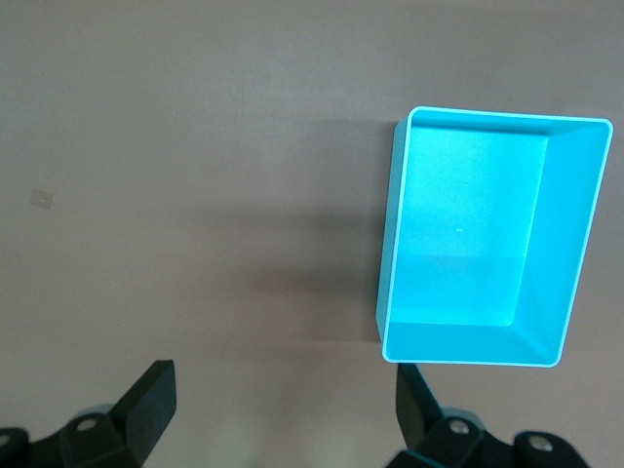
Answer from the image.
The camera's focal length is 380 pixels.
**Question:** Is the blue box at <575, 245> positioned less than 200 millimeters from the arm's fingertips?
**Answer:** No

